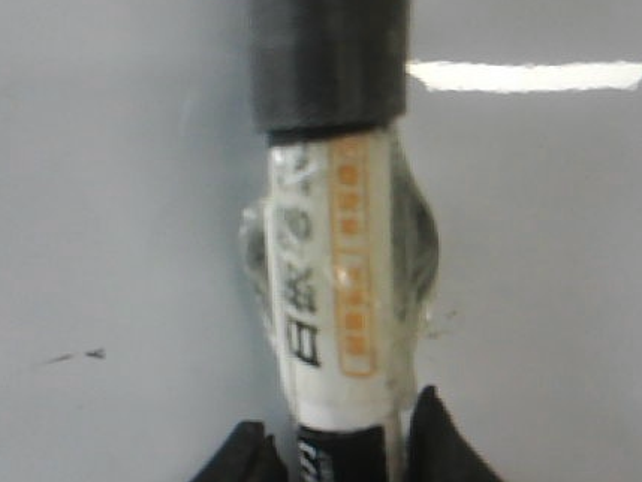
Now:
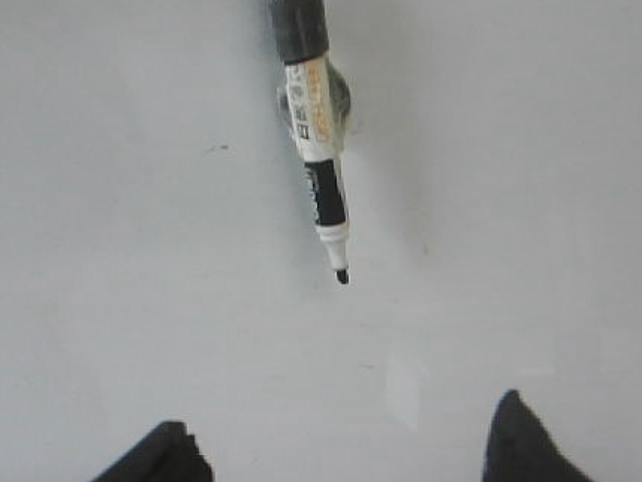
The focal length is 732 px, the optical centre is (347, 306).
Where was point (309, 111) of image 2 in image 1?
[324, 286]
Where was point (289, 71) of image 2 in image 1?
[281, 163]
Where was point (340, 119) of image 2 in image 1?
[412, 307]
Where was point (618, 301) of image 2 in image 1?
out of view
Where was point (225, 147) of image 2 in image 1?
[100, 357]
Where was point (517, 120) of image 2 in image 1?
out of view
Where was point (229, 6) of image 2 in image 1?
[142, 3]
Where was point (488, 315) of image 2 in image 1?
out of view
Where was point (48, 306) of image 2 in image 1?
out of view
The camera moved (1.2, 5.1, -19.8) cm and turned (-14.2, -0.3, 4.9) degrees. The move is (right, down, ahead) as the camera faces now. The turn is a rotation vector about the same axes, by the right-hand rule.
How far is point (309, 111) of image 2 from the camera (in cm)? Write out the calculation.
In image 1: (324, 286)
Lens distortion: small
Without the rotation = (324, 286) rotated by (14.2, 0.3, -4.9) degrees = (317, 102)
Parallax in y = 102 - 111 = -9 px, too small to triangulate
Depth ≈ 29.2 cm
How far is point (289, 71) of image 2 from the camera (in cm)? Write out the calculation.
In image 1: (281, 163)
Lens distortion: small
Without the rotation = (281, 163) rotated by (14.2, 0.3, -4.9) degrees = (258, -32)
Parallax in y = -32 - 71 = -103 px
Pixels from centre = -32 - 306 = -338 px
Depth = (focal length × move down - pixels from centre × move ahead) / parallax = (732 × 5.1 - (-338) × (-19.8)) / (-103) = (3733.2 - 6692.4) / (-103) = -2959.2 / (-103) = 28.7 cm
